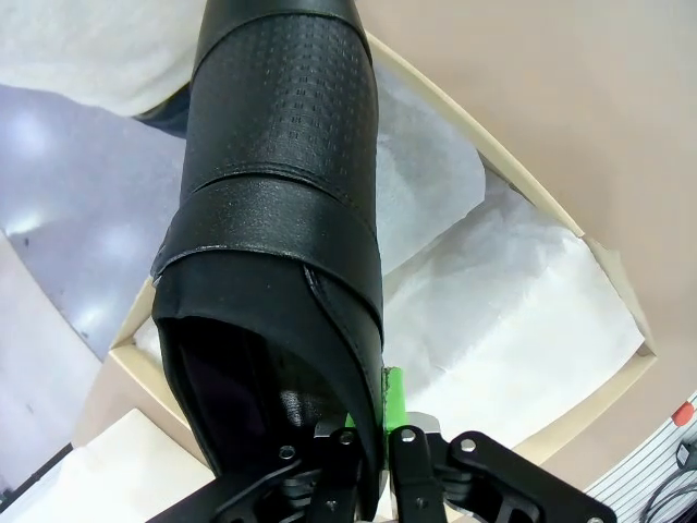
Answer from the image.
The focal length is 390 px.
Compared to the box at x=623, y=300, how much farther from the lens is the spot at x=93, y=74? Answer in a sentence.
The spot at x=93, y=74 is 4.3 cm farther back.
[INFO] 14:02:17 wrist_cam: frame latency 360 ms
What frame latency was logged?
360 ms
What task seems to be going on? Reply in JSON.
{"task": "moving a black shoe into or out of a paper-lined box"}
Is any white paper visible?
Yes, there is white paper in view.
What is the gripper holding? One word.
Shoe
